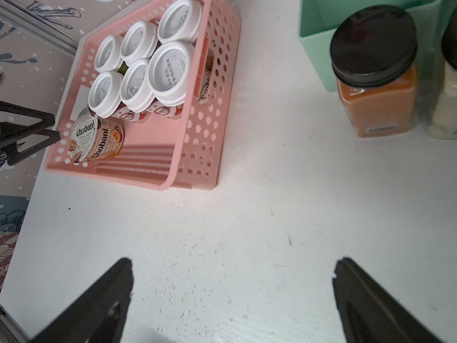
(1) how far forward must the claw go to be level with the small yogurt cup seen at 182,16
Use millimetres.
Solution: ~268 mm
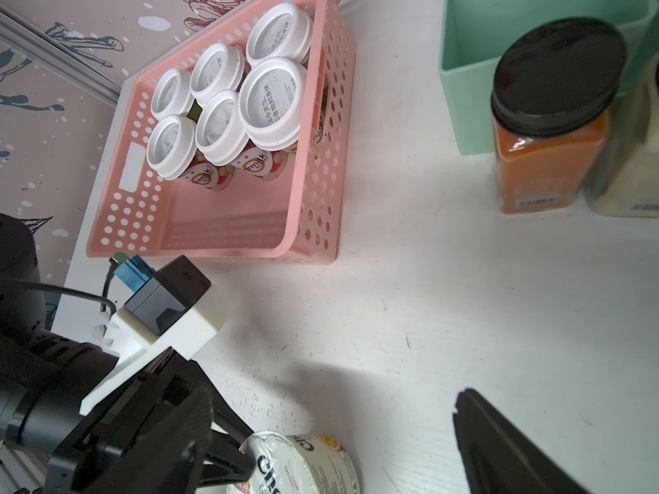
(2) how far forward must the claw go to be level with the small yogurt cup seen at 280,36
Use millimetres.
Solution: ~248 mm
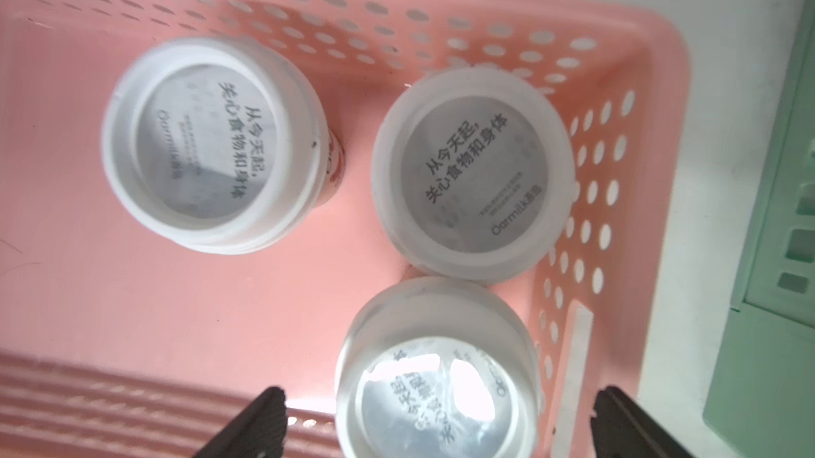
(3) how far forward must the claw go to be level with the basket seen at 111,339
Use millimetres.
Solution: ~80 mm
